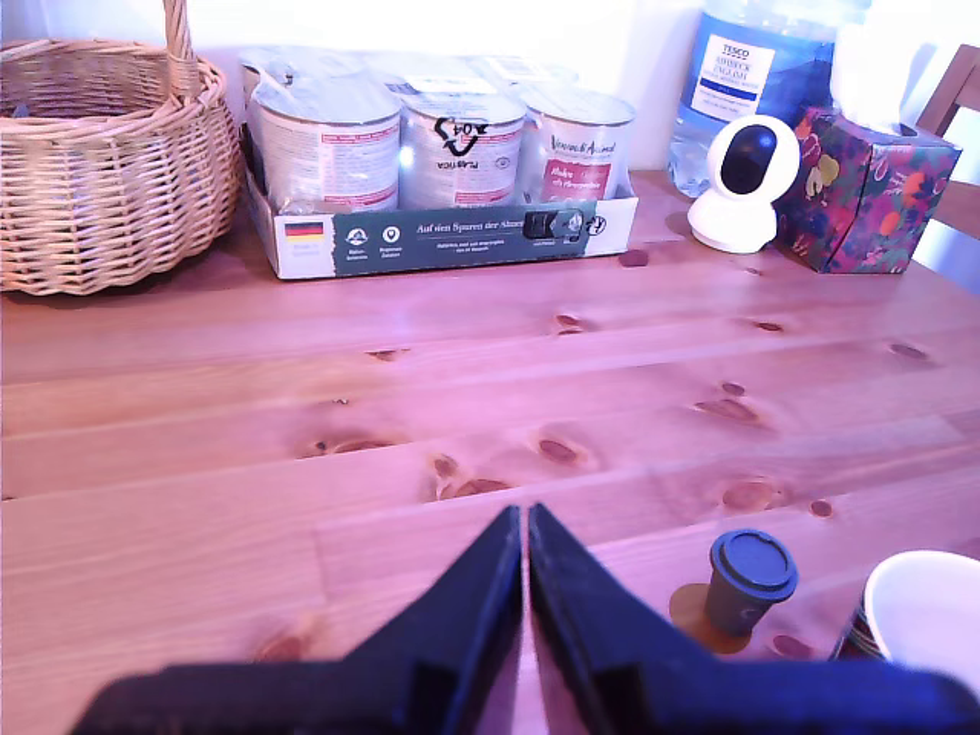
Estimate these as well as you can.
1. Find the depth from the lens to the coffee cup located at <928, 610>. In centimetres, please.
Approx. 27.8 cm
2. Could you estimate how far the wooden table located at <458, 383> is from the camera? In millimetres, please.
Approx. 446 mm
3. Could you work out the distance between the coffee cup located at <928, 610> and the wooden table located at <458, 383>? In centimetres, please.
Approx. 27.1 cm
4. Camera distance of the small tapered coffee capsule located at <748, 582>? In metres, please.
Approx. 0.295 m
